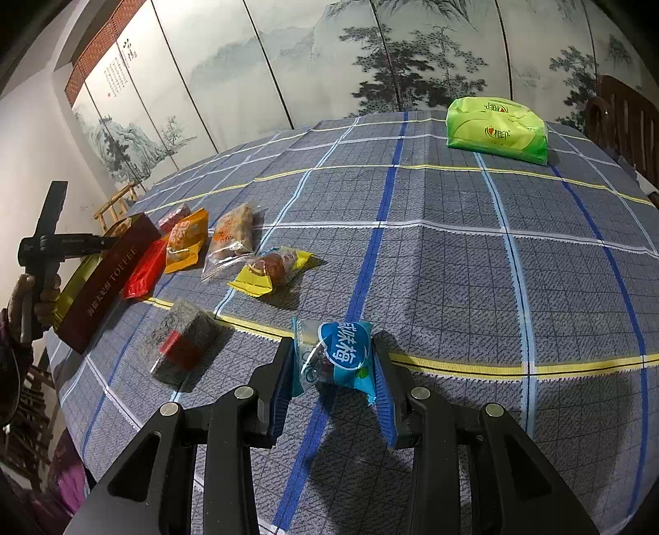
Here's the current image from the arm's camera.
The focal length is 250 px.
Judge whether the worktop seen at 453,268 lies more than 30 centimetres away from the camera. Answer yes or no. No.
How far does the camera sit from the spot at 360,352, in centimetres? Around 10.2 centimetres.
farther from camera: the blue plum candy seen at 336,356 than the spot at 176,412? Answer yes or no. Yes.
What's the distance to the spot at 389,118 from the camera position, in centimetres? Around 41.6 centimetres.
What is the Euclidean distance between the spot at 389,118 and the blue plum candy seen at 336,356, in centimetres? Around 48.3 centimetres.
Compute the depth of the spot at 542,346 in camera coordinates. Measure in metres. Around 0.097 metres.
